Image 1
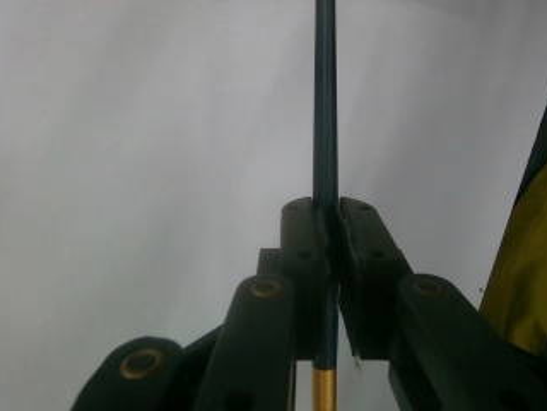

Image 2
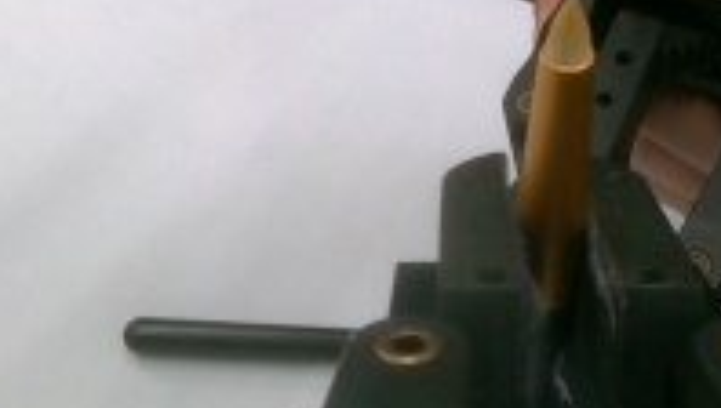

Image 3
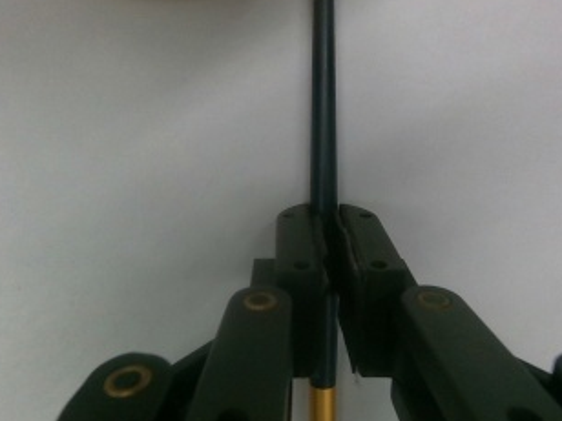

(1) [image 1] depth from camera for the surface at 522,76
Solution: About 8.1 in.
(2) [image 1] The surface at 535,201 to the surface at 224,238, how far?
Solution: About 9.0 in.
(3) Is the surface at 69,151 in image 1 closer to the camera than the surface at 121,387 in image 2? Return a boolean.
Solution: True
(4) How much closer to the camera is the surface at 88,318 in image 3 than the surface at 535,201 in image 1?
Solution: 6.0 in.
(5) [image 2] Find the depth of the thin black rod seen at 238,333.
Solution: About 10.8 in.
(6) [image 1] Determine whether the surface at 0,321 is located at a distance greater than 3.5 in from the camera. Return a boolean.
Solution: True
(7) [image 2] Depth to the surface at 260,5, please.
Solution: About 16.9 in.
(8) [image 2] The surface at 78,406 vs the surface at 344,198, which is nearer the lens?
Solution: The surface at 78,406.
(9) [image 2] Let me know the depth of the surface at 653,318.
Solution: About 2.9 in.
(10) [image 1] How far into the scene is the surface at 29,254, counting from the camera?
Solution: About 7.0 in.
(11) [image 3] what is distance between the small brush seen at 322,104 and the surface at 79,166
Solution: About 2.5 in.
